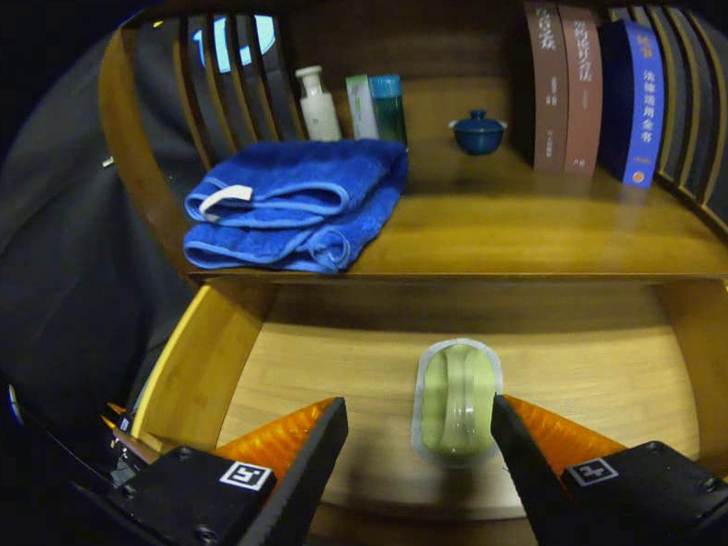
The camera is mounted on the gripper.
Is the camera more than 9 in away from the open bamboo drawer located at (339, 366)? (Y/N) Y.
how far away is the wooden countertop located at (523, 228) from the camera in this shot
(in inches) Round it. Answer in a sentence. The wooden countertop located at (523, 228) is at a depth of 8 in.
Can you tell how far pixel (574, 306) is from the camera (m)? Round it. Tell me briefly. Measured from the camera, pixel (574, 306) is 0.26 m away.
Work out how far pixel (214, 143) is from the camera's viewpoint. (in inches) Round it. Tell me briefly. The camera sees pixel (214, 143) at a depth of 11 in.
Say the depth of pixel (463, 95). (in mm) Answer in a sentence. The estimated depth of pixel (463, 95) from the camera is 367 mm.
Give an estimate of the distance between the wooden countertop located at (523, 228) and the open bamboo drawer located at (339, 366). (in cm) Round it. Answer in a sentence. The open bamboo drawer located at (339, 366) lies at a distance from the wooden countertop located at (523, 228) of about 22 cm.
